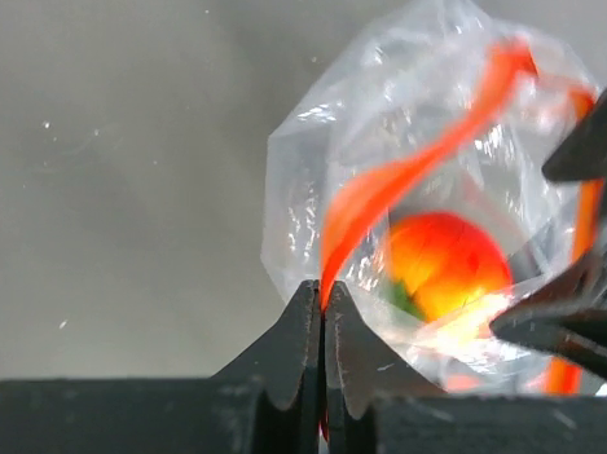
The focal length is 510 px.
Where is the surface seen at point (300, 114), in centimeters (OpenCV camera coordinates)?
(-0.1, -6.6, 29.5)

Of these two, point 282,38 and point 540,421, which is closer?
point 540,421

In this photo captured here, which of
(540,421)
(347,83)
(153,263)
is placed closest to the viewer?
(540,421)

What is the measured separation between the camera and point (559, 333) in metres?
0.174

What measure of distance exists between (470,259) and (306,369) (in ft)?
0.673

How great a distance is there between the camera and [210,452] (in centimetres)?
3.2

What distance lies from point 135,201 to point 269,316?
97mm

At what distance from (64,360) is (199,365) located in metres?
0.066

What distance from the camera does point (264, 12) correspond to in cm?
28.4

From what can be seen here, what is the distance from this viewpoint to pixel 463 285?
26.4 centimetres

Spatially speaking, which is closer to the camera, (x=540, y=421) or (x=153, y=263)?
(x=540, y=421)

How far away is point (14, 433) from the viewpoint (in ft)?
0.109

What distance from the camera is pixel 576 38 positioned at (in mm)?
409

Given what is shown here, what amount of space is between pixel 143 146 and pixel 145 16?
0.066 meters

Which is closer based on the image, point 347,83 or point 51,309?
point 51,309

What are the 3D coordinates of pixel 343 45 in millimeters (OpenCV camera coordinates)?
(25, -111, 307)

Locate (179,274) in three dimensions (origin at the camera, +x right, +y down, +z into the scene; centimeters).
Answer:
(-6.5, 2.5, 26.5)

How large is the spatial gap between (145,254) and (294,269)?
8.3 centimetres

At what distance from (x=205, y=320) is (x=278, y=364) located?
0.192 m

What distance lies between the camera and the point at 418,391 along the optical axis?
0.251 feet

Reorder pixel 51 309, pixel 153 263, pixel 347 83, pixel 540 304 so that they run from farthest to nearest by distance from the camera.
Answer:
pixel 347 83 > pixel 153 263 > pixel 51 309 > pixel 540 304

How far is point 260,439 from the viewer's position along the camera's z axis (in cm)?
3.9

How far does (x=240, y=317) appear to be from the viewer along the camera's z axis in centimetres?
28.1
